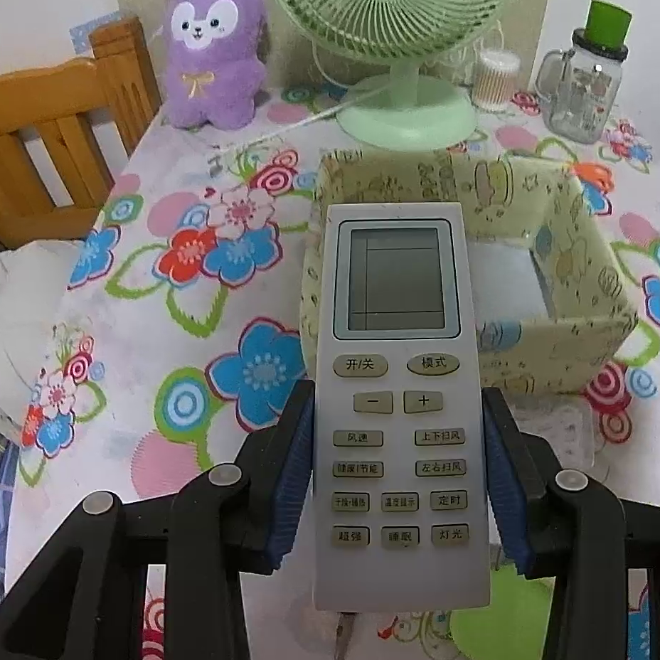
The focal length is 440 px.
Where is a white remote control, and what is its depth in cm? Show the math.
Pixel: (398, 414)
Edges: (315, 407), (481, 407)
Apparent span = 481 - 315 = 166 px
Real span ≈ 4.2 cm
Distance from the camera = focal length * real span / apparent span = 440 * 4.2 / 166 = 11.1 cm
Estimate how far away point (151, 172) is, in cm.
44.2
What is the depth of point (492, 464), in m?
0.093
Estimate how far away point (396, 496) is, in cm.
9.5
